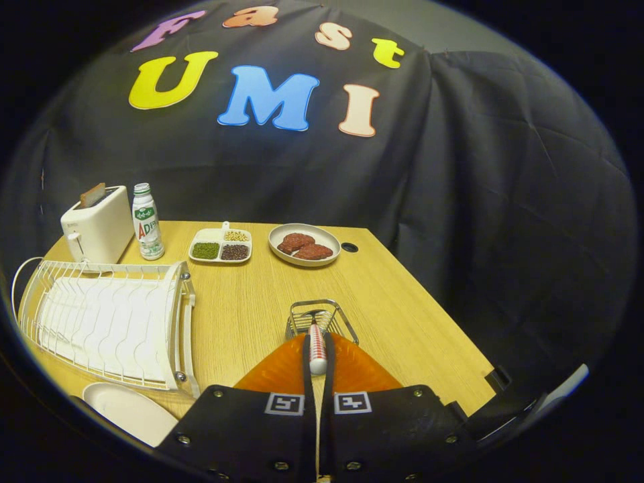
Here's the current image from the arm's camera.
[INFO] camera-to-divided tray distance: 52 cm
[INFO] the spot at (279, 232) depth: 64 cm
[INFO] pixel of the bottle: (146, 223)
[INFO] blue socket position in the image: no blue socket in this image
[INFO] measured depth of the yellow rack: not visible
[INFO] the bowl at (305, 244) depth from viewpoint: 60 cm
